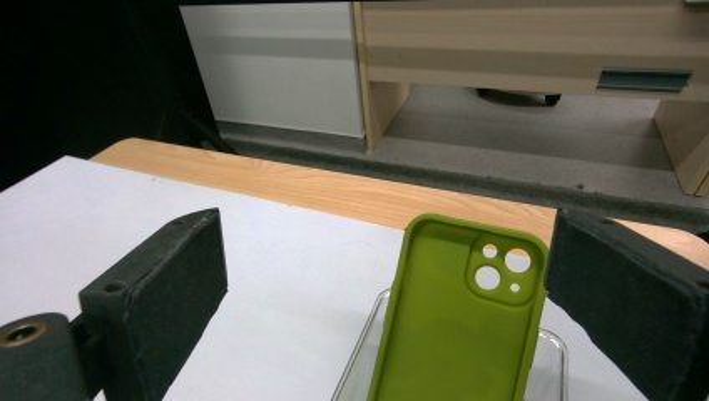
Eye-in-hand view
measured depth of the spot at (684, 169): 127 centimeters
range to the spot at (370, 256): 33 centimeters
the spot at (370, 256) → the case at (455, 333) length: 15 centimeters
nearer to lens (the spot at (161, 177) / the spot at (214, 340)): the spot at (214, 340)
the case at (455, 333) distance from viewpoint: 19 centimeters
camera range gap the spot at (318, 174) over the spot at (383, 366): 28 centimeters
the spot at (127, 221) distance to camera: 41 centimeters
